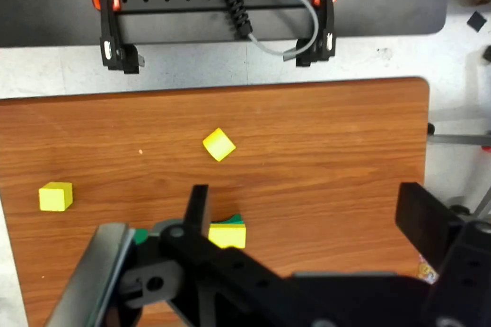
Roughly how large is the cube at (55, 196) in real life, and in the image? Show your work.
Real span ≈ 3.6 cm
Edge pixels: (55, 182), (55, 211)
Span in pixels = 211 − 182 = 29 px
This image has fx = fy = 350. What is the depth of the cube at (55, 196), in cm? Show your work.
Depth = focal length × real span ÷ span in pixels = 350 × 3.6 ÷ 29 = 43.4 cm
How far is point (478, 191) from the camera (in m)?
1.41
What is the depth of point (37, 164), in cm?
44.7
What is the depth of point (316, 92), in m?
0.47
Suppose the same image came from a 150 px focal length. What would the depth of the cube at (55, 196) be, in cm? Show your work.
Depth = focal length × real span ÷ span in pixels = 150 × 3.6 ÷ 29 = 18.6 cm
